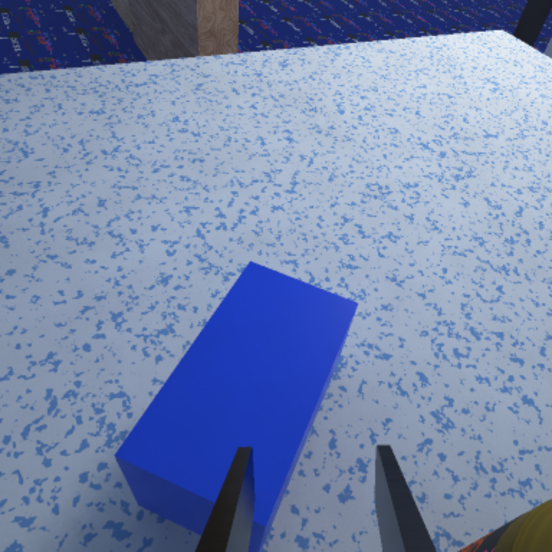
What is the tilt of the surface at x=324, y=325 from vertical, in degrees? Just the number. 90
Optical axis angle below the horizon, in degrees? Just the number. 48
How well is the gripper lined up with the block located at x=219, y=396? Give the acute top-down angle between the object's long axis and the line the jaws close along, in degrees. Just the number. 68
